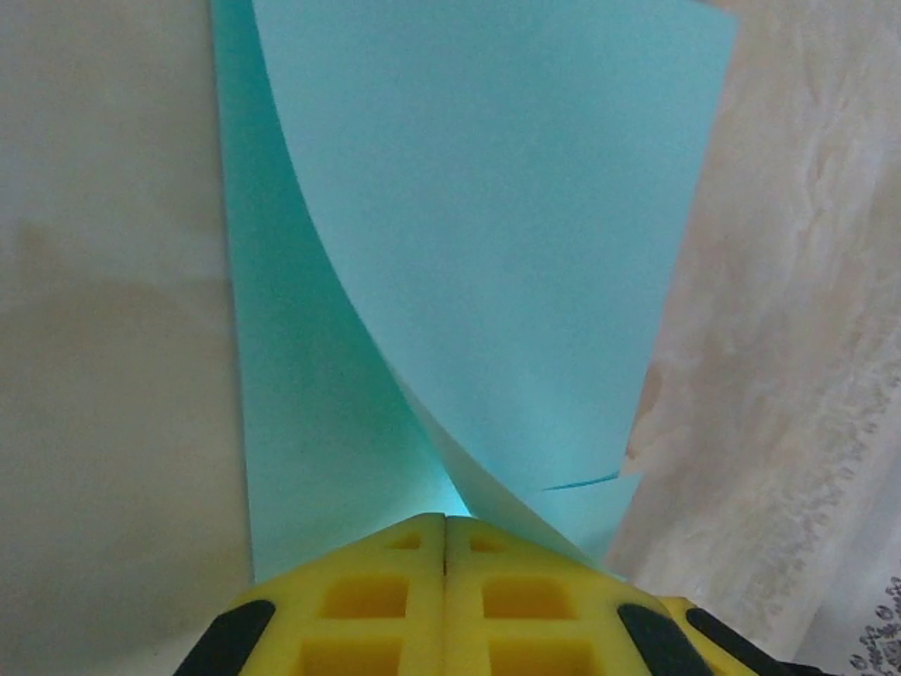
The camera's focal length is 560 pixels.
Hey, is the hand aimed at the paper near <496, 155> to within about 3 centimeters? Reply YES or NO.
NO
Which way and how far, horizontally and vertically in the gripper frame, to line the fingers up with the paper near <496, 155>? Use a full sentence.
The sideways and vertical offset from the gripper's axis to the paper near <496, 155> is 0.8 centimeters to the right and 6.0 centimeters up.
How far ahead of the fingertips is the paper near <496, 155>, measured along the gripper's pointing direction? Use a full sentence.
Counting only the direction the gripper points, the paper near <496, 155> is ahead of the jaw tips by 2.3 centimeters.
